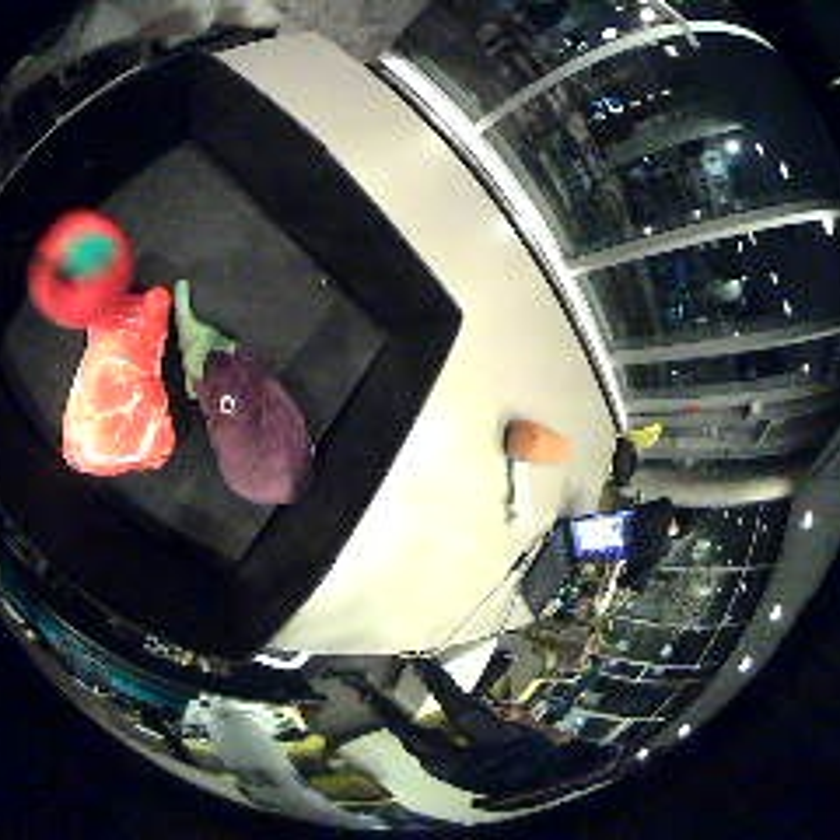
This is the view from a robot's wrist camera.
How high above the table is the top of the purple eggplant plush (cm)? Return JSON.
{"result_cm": 9.0}
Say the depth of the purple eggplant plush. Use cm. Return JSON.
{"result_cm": 17.7}
